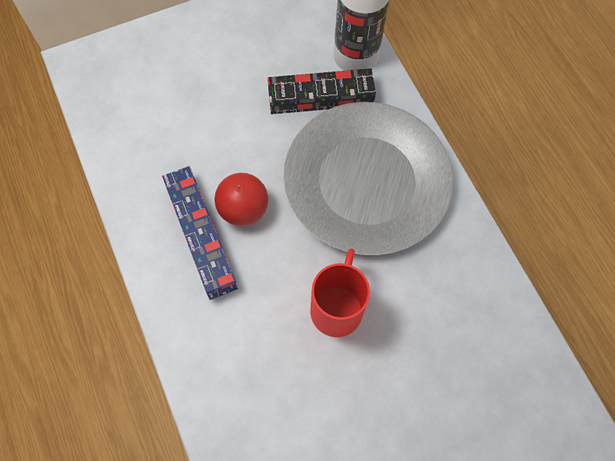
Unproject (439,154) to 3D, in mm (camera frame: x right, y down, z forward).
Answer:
(203, -118, 1022)

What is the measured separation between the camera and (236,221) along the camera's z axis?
3.118ft

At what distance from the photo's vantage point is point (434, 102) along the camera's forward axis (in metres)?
2.13

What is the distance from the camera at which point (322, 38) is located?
1.12 m

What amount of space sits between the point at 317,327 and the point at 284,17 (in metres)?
0.54

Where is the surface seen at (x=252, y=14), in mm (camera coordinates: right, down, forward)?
(-94, -371, 1137)

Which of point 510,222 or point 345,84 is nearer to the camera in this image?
point 345,84

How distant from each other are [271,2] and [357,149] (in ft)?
1.05

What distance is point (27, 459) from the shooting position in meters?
1.73

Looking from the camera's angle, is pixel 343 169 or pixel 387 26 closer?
pixel 343 169

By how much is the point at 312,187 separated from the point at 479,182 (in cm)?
114.9

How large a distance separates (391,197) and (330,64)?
25.8 centimetres

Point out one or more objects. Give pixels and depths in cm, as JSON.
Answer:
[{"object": "mug", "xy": [339, 298], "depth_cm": 95.2}, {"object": "box", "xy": [200, 233], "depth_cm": 95.0}, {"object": "plate", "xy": [368, 178], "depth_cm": 102.2}]

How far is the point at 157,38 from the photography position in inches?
43.96

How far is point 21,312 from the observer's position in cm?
186.8

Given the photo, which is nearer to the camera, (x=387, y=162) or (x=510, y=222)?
(x=387, y=162)

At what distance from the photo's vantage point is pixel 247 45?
111.3cm

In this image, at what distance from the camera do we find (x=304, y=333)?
937 millimetres
